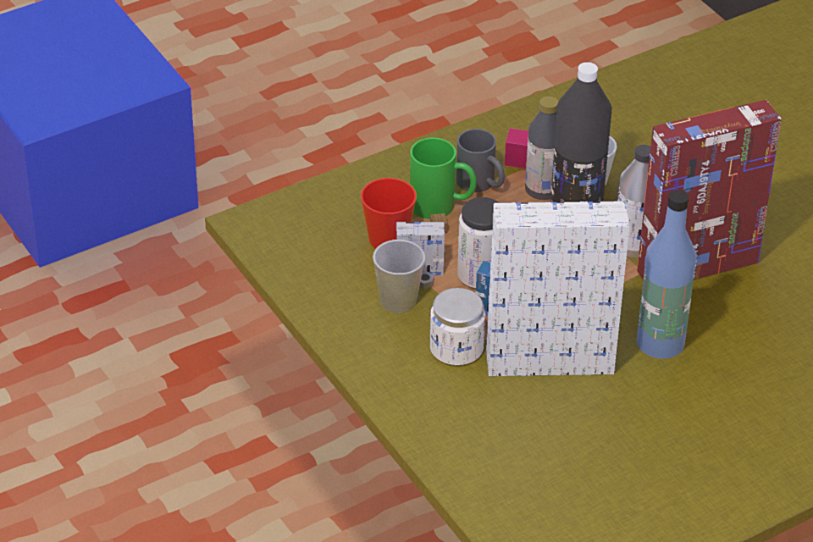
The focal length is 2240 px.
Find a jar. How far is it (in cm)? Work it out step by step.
Position in the image: (457, 326)
Opposite edges: (457, 288), (457, 364)
Apparent size = 364 − 288 = 76 px
Actual size ≈ 11.8 cm
Depth = focal length × actual size / apparent size = 2240 × 11.8 / 76 = 347.8 cm
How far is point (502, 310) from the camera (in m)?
3.375
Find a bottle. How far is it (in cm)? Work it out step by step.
Position in the image: (581, 141)
Opposite edges: (556, 131), (609, 135)
Apparent size = √((609 − 556)² + (135 − 131)²) = 53 px
Actual size ≈ 8.5 cm
Depth = focal length × actual size / apparent size = 2240 × 8.5 / 53 = 359.2 cm
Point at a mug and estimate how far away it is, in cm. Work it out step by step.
Position in the image: (436, 177)
Opposite edges: (438, 138), (447, 214)
Apparent size = √((447 − 438)² + (214 − 138)²) = 77 px
Actual size ≈ 12.7 cm
Depth = focal length × actual size / apparent size = 2240 × 12.7 / 77 = 369.5 cm
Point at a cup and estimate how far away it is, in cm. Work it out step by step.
Position in the image: (398, 273)
Opposite edges: (399, 240), (399, 312)
Apparent size = 312 − 240 = 72 px
Actual size ≈ 11.6 cm
Depth = focal length × actual size / apparent size = 2240 × 11.6 / 72 = 360.9 cm
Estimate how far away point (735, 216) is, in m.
3.573
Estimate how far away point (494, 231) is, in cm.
330.8
